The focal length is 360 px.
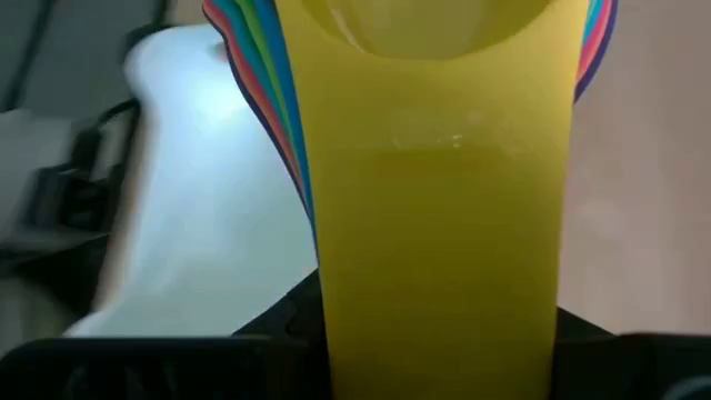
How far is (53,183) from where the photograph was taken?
25.1 centimetres

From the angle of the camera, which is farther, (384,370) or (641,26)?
(641,26)

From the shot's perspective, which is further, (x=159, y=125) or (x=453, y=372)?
(x=159, y=125)

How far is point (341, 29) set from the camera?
0.054 m

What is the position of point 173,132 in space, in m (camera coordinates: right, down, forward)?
(-0.128, -0.049, 0.250)

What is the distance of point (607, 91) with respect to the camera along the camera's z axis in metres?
0.223

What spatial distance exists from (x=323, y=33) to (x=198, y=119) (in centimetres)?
24.9

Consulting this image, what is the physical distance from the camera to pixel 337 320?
0.060 m

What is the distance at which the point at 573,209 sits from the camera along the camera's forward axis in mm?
211

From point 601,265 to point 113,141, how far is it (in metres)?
0.370

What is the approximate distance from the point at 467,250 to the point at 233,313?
0.745 ft

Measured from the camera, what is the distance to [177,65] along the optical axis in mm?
227

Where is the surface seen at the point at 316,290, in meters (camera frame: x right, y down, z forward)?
(-0.008, 0.018, 0.075)

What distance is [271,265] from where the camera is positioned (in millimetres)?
250

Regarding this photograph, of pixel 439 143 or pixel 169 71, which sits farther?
pixel 169 71

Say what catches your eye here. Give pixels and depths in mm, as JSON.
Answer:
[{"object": "yellow handle", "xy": [438, 222], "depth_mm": 54}]

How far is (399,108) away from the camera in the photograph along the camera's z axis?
0.052 m

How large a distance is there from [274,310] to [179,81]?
0.221 meters
